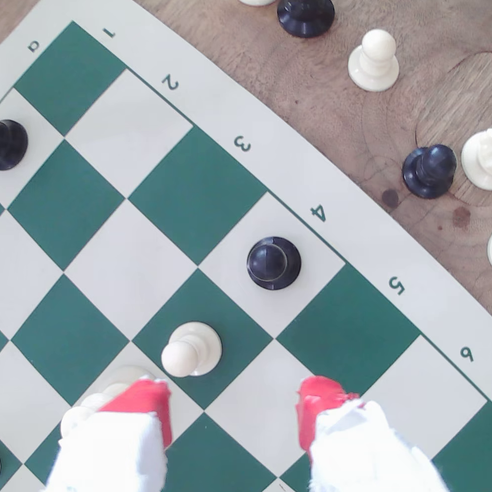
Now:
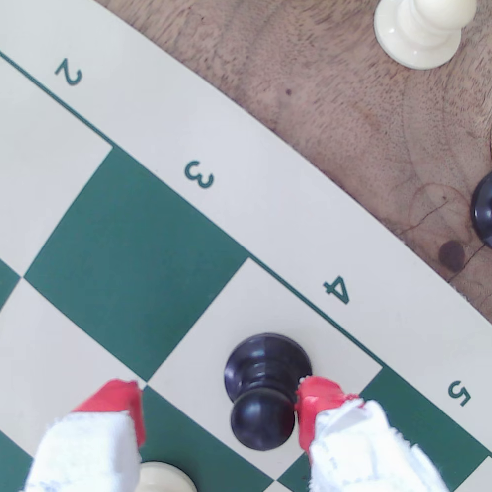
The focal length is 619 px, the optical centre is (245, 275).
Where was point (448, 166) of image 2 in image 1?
[388, 146]
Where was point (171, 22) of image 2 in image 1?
[232, 60]
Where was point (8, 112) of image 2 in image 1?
[130, 100]
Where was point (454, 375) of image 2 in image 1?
[393, 272]
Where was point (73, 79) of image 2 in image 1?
[173, 86]
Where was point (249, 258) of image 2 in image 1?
[267, 192]
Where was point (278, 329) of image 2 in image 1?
[282, 234]
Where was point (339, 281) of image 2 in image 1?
[320, 207]
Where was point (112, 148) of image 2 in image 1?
[193, 126]
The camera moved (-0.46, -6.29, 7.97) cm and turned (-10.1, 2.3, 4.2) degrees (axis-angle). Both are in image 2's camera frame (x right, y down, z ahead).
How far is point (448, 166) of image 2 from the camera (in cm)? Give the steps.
Same point in image 1: (388, 146)
Lens distortion: too large to triangulate
Depth by eye: about 12.1 cm
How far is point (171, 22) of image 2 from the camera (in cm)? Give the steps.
Same point in image 1: (232, 60)
Lens distortion: too large to triangulate
Depth by eye: about 12.0 cm
